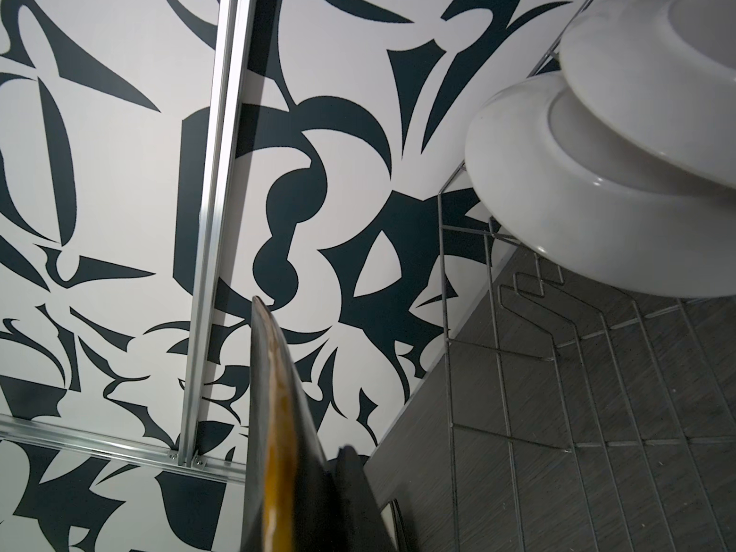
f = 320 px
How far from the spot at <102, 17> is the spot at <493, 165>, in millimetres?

423

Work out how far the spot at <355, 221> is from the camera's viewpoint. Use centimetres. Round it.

47

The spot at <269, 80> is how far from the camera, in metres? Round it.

0.36

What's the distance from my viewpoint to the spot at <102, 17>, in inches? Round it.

12

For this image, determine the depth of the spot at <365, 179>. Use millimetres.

440

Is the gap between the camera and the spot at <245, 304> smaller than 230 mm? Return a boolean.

False

